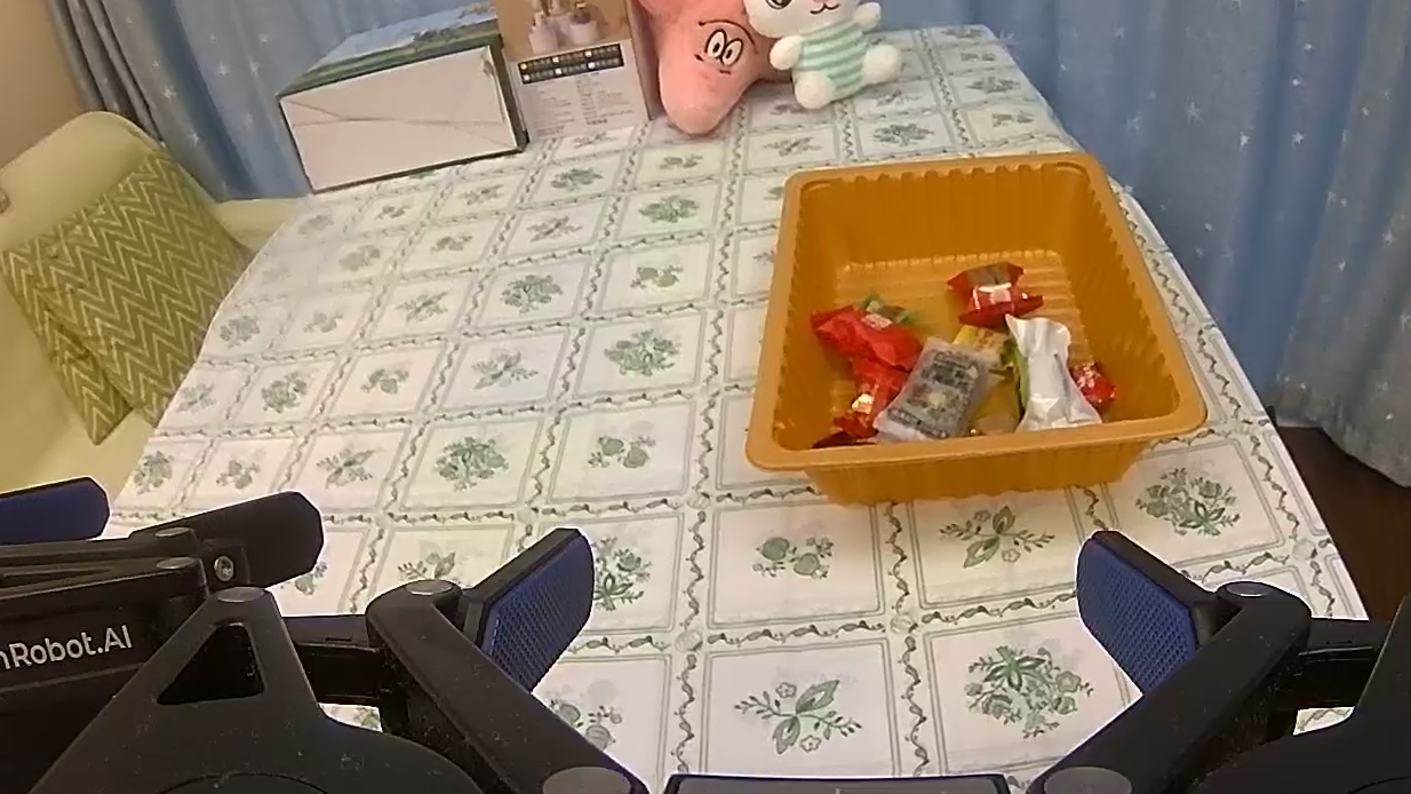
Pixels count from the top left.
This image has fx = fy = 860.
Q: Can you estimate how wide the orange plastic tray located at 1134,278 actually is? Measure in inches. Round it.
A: 8 inches
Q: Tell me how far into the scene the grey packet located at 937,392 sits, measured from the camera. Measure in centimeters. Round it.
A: 46 centimeters
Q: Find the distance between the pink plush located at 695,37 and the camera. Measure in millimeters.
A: 788 millimeters
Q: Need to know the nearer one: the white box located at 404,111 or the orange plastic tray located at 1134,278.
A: the orange plastic tray
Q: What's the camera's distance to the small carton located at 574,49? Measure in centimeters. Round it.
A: 78 centimeters
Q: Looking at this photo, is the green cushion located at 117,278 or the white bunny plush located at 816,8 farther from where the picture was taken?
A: the green cushion
